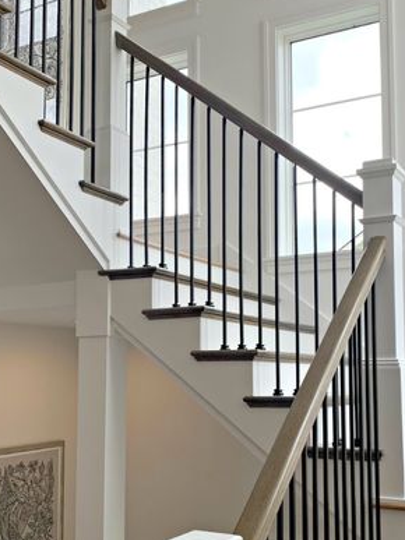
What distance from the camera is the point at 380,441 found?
2304 mm

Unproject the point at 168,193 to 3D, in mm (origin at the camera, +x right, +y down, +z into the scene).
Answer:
(-251, -569, 5023)

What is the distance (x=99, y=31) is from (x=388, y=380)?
197 centimetres

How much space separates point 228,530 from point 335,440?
89.7 inches

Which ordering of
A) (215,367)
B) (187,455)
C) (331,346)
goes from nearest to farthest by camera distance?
(331,346)
(215,367)
(187,455)

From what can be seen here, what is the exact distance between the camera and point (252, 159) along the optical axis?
176 inches

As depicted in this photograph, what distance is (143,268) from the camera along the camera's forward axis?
2829 mm

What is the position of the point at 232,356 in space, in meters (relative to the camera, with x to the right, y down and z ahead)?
(0.12, 0.34, 2.54)

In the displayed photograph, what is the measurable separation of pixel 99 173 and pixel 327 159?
182cm

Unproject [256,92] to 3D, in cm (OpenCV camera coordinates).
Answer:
(37, -119, 452)

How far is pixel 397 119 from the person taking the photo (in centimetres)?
392

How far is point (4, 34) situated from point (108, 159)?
233 cm

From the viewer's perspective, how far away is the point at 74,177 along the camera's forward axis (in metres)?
2.70

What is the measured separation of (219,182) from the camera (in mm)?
4615

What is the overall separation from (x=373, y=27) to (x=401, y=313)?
7.89 feet

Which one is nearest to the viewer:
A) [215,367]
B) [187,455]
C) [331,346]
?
[331,346]

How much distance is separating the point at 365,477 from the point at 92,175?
5.59 feet

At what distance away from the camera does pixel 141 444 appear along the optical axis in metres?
4.31

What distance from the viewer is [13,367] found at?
4.11 m

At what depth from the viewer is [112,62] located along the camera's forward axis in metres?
3.03

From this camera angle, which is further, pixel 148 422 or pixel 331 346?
pixel 148 422

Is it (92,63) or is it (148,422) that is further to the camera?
(148,422)

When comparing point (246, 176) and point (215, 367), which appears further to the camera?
point (246, 176)
